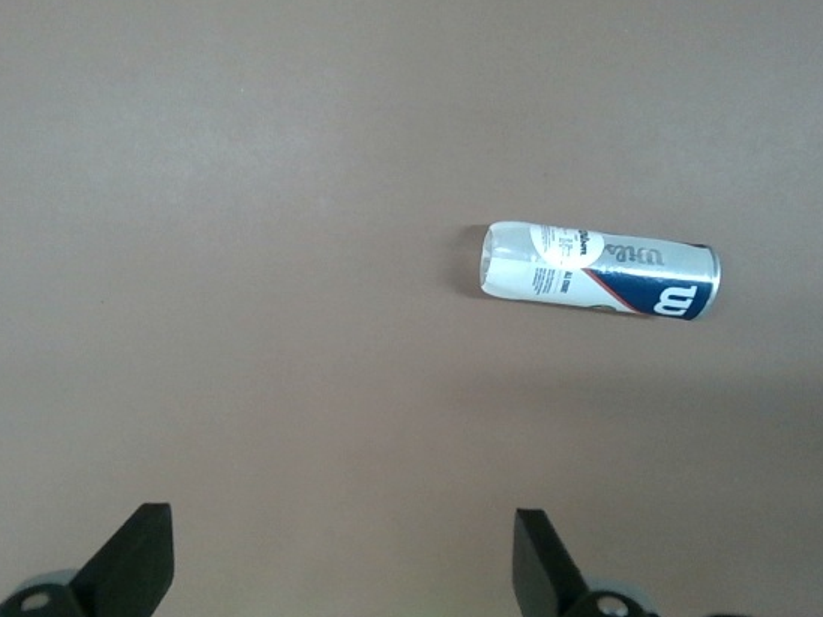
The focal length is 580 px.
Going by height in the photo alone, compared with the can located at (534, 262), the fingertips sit lower.
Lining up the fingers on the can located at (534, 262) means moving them 15 cm to the right and 8 cm up.
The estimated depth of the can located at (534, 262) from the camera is 54 cm.
